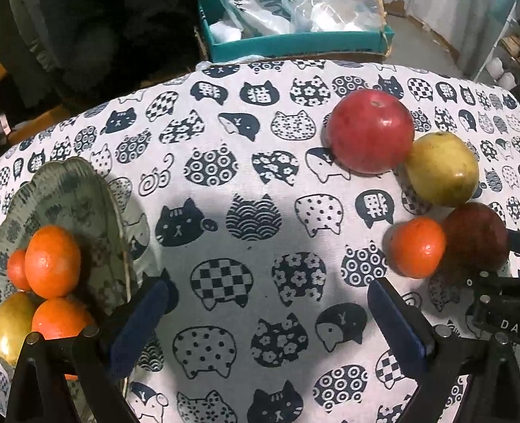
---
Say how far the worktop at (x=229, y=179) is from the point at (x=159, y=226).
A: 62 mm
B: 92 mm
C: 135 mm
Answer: A: 62 mm
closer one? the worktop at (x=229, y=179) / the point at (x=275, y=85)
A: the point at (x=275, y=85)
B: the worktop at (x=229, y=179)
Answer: B: the worktop at (x=229, y=179)
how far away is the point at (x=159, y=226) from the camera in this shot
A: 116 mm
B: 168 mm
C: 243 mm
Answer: B: 168 mm
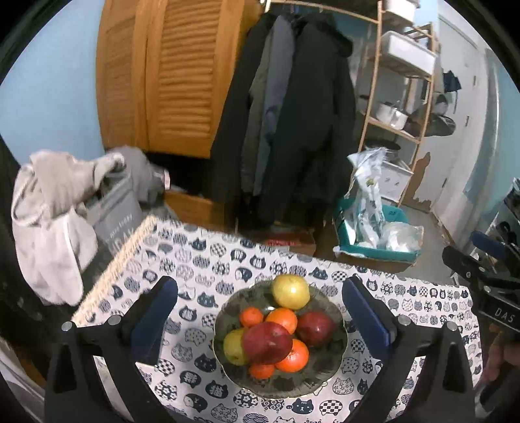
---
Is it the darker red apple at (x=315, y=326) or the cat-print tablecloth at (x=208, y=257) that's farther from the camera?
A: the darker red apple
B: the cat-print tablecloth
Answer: B: the cat-print tablecloth
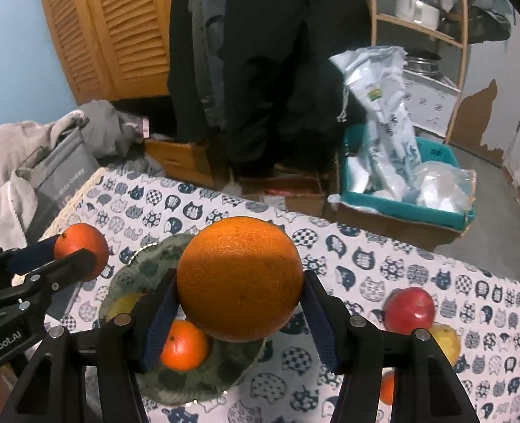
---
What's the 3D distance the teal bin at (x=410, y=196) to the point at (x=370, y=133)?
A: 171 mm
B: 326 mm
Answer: A: 171 mm
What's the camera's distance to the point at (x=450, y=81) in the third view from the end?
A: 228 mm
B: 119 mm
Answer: A: 228 mm
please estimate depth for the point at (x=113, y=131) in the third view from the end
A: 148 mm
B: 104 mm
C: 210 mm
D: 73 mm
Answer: C: 210 mm
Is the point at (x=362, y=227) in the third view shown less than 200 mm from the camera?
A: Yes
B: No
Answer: B: No
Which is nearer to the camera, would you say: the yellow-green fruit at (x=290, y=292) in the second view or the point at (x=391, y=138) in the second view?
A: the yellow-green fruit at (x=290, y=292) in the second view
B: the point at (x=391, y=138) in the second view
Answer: A: the yellow-green fruit at (x=290, y=292) in the second view
